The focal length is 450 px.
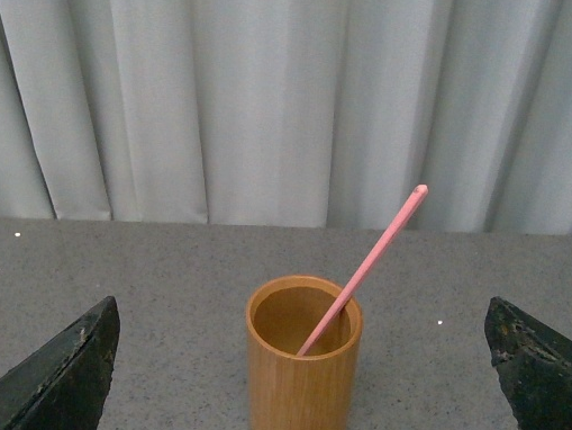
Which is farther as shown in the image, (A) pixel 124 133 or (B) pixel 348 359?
(A) pixel 124 133

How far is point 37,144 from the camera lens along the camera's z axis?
1.816 ft

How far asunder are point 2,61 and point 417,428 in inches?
23.55

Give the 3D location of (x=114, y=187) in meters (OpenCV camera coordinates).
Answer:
(-0.243, -0.039, 0.616)

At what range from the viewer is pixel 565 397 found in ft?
0.265

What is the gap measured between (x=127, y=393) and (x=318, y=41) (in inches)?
16.38

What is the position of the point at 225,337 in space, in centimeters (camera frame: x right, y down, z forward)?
(-6.2, 12.4, 45.4)

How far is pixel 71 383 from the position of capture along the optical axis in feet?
0.251

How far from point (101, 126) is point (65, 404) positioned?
21.89 inches

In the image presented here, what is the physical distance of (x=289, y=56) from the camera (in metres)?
0.512

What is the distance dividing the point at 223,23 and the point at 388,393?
1.397 feet

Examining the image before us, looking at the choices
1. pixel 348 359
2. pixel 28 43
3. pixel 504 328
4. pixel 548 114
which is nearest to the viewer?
pixel 504 328

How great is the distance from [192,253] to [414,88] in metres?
0.342

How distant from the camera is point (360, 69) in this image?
1.814 feet

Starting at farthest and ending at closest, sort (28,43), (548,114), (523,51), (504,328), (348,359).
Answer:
(548,114) → (523,51) → (28,43) → (348,359) → (504,328)

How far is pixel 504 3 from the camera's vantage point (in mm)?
519

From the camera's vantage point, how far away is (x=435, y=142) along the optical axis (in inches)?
24.31

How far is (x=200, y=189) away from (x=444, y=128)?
0.337 metres

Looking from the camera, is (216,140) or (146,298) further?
(216,140)

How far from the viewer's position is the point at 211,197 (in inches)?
24.88

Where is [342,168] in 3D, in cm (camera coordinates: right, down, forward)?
(7.7, -6.5, 62.7)

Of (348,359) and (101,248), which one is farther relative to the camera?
(101,248)

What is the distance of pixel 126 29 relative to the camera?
0.480 meters
